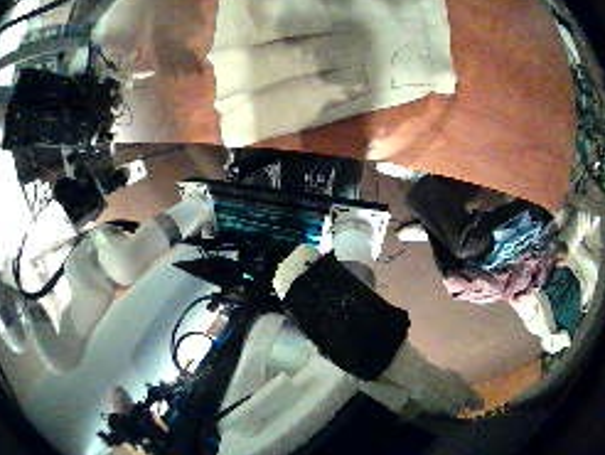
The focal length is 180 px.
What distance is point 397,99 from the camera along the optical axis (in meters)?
0.221

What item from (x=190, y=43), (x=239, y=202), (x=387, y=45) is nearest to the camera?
(x=387, y=45)

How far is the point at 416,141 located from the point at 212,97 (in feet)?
1.273

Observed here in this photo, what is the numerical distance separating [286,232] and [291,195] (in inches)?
4.06

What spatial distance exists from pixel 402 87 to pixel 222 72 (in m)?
0.312

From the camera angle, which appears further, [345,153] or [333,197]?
[333,197]

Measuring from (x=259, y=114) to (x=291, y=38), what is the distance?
0.143 m

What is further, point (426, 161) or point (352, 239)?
point (352, 239)

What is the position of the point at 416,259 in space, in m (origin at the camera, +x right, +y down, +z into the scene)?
(0.804, 0.245, 1.211)

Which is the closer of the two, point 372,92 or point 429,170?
point 372,92

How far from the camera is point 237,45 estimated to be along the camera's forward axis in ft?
0.684

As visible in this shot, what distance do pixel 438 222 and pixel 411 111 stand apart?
1.726 feet

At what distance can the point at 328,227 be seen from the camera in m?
0.427

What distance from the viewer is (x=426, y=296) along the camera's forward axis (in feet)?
4.505

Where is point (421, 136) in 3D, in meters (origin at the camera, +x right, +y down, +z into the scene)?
(0.193, -0.135, 0.243)

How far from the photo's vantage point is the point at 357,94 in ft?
0.763

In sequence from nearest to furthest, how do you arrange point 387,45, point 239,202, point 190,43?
1. point 387,45
2. point 190,43
3. point 239,202

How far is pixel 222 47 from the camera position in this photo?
0.708ft

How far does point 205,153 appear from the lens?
3.969 ft

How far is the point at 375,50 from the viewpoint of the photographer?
0.590ft

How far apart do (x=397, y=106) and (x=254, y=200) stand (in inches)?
14.57

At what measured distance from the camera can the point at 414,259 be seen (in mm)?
1216

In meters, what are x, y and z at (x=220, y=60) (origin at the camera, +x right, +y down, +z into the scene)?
(-0.148, -0.302, 0.232)
